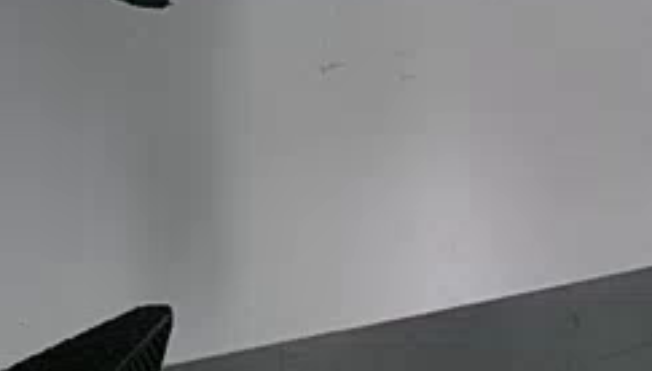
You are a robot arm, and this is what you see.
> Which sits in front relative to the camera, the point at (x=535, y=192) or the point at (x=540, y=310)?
the point at (x=535, y=192)
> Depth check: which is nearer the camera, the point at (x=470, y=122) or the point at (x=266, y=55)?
the point at (x=266, y=55)
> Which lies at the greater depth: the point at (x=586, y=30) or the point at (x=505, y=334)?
the point at (x=505, y=334)
